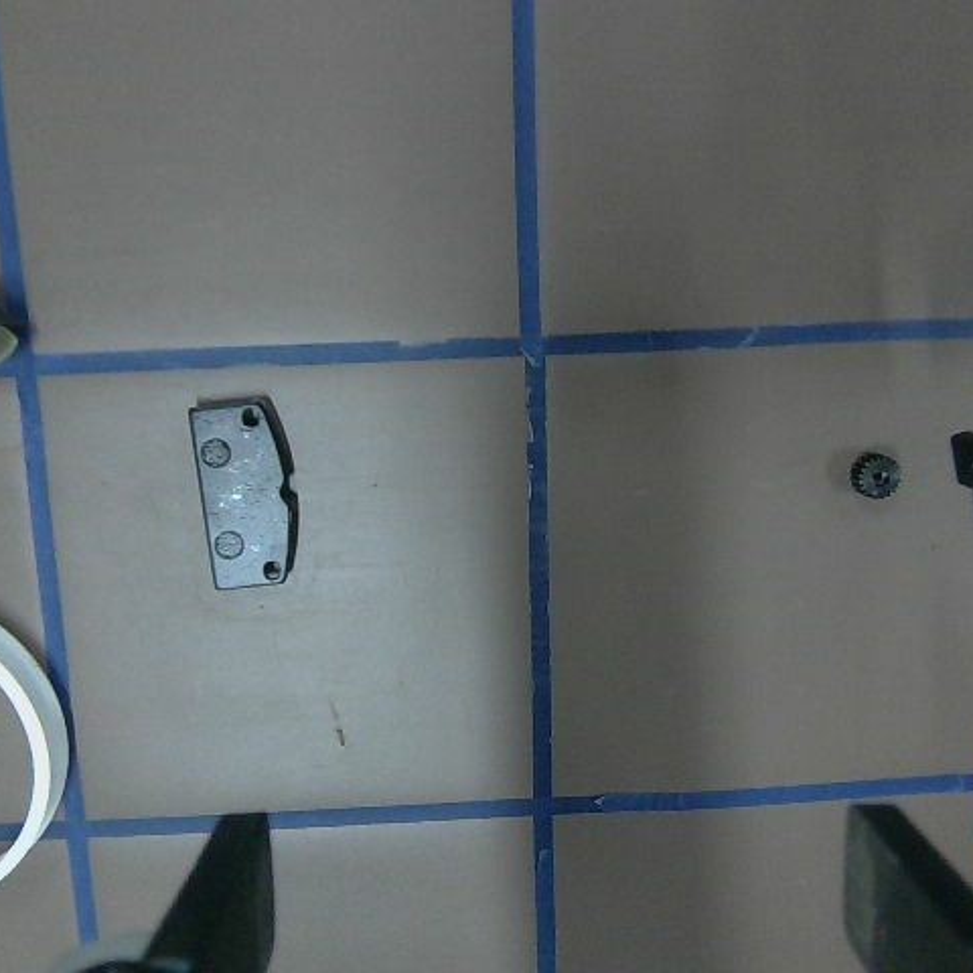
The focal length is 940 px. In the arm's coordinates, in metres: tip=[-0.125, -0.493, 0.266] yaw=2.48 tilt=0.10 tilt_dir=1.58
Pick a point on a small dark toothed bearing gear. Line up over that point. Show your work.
Small dark toothed bearing gear: pixel (876, 475)
Going straight down, the gripper lands at: (469, 489)
Gap right in the picture ≈ 0.201 m
Gap up in the picture ≈ 0.001 m
Picture right, in the arm's axes = (cos(yaw), sin(yaw)) = (cos(2.48), sin(2.48)) = (-0.789, 0.614)
Picture up, in the arm's axes = (-sin(yaw), cos(yaw)) = (-0.614, -0.789)
Move = gap right * picture right + gap up * picture up = 0.201 * (-0.789, 0.614) + 0.001 * (-0.614, -0.789) = (-0.159, 0.123) m
New position = tip + move = (-0.125, -0.493) + (-0.159, 0.123) = (-0.284, -0.370) m
Length of the move = sqrt((-0.159)^2 + 0.123^2) = 0.201 m
Lined up to begin with (within 0.02 m)? 0.201 >= 0.02, so no
